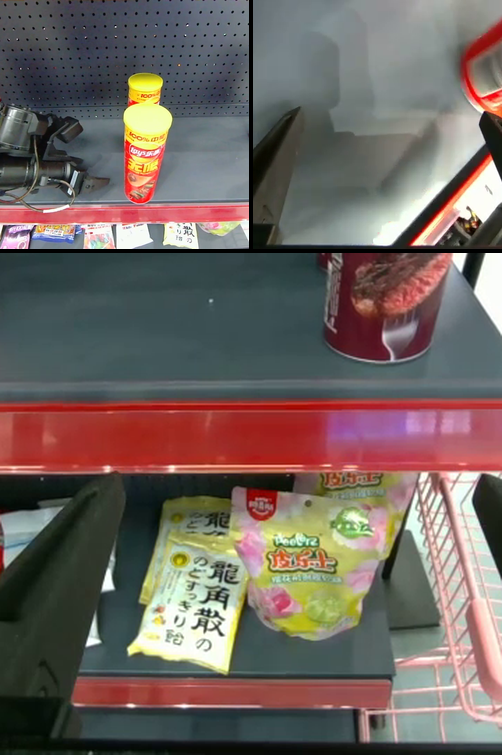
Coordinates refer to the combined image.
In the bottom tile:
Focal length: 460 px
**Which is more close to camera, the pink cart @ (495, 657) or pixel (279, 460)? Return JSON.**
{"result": "pixel (279, 460)"}

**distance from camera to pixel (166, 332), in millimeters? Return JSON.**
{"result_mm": 293}

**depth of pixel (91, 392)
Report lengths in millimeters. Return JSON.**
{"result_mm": 250}

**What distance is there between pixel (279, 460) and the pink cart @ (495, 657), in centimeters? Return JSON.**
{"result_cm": 24.4}

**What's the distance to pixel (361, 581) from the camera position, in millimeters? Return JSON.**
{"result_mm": 513}

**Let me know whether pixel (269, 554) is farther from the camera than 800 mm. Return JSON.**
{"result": false}

